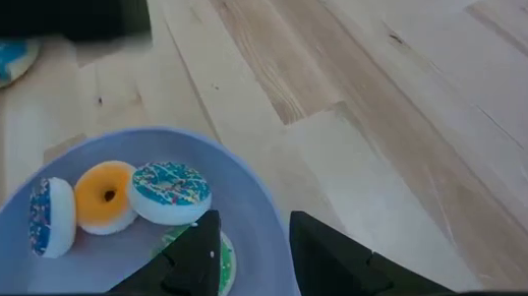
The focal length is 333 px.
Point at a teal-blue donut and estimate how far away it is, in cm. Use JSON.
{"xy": [169, 189], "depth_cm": 18.3}
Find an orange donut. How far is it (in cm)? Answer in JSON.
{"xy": [106, 196], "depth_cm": 21.2}
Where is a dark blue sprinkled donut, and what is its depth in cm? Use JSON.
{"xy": [41, 218], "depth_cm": 19.1}
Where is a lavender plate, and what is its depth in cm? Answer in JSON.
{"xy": [243, 206], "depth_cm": 19.2}
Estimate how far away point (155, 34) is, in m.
0.296
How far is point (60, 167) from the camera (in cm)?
22.4
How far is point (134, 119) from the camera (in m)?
0.257
